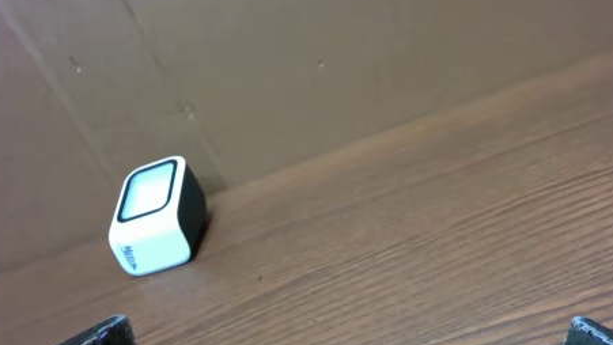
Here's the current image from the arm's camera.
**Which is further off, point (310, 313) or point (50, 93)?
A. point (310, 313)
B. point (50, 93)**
B

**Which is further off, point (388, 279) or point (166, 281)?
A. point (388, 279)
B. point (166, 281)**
B

